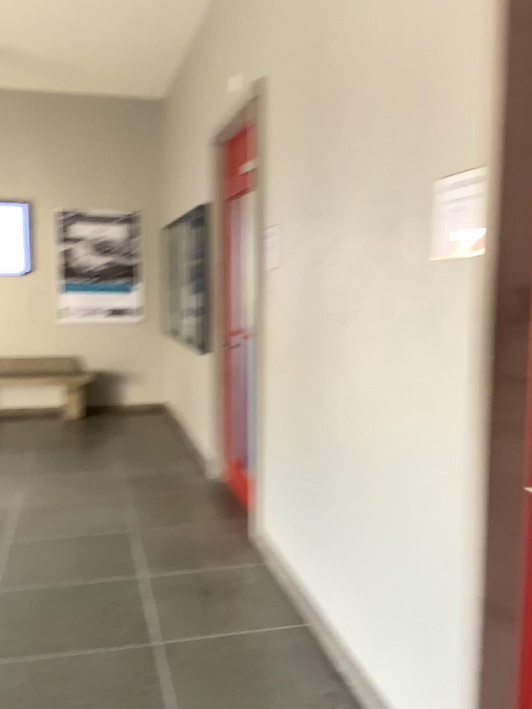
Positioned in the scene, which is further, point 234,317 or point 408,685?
point 234,317

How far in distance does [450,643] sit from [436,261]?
3.40ft

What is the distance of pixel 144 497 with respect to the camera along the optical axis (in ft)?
15.5

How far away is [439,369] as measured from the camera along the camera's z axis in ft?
6.62

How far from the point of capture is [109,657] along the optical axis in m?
2.76

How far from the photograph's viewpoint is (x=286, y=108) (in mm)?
3474

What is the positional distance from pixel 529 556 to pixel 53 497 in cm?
361

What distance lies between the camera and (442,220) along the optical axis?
1.98m

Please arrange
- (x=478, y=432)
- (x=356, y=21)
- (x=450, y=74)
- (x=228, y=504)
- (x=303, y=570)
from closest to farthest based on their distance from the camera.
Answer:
(x=478, y=432) → (x=450, y=74) → (x=356, y=21) → (x=303, y=570) → (x=228, y=504)

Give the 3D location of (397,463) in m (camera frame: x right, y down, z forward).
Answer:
(0.42, 0.34, 2.31)

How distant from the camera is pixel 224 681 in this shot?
260 centimetres

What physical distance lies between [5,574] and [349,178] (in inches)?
96.6

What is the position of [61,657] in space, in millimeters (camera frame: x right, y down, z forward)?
(-774, 1145, 2765)

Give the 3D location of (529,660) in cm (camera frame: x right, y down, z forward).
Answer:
(62, 72, 171)

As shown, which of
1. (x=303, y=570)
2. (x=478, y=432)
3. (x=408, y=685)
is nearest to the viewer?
(x=478, y=432)

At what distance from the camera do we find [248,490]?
14.8 feet

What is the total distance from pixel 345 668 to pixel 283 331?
158 cm

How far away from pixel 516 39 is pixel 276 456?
2478 mm

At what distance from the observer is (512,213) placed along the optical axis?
1.65 meters

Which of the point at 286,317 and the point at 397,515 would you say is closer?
the point at 397,515

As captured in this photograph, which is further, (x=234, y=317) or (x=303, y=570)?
(x=234, y=317)

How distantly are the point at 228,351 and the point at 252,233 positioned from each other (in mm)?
907

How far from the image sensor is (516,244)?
166 centimetres
